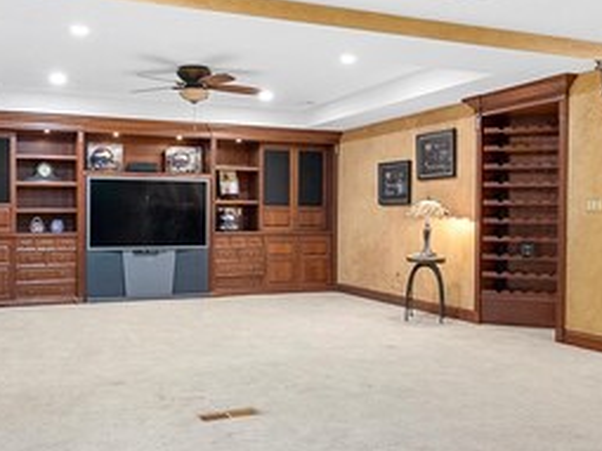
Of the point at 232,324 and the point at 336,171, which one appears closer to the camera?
the point at 232,324

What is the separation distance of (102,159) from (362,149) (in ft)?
11.7

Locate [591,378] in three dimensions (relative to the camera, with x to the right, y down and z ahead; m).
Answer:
(1.98, 1.06, 4.89)

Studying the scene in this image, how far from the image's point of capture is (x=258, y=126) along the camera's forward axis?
9.49m

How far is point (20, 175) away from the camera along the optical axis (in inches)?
336

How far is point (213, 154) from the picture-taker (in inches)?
365

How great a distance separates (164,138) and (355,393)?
228 inches

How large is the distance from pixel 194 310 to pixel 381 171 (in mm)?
3132

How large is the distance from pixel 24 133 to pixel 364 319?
4814 millimetres

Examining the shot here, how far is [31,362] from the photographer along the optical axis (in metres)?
5.04

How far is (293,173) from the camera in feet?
32.6

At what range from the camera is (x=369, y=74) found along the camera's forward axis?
7.27 metres

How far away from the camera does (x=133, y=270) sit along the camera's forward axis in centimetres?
865

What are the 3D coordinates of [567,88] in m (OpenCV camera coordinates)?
(2.35, -1.22, 6.31)

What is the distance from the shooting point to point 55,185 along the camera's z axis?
27.8 feet

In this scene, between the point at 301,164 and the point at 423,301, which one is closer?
the point at 423,301

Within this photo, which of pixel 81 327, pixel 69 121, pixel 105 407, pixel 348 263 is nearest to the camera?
pixel 105 407

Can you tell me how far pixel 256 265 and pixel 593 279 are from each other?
477 cm

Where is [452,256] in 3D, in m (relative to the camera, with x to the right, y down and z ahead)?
(1.68, 0.35, 7.89)

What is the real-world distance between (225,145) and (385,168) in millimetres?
2343

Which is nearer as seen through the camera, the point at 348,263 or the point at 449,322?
the point at 449,322

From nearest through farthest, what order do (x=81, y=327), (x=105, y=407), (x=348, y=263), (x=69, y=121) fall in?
1. (x=105, y=407)
2. (x=81, y=327)
3. (x=69, y=121)
4. (x=348, y=263)

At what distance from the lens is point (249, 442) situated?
3.36 metres
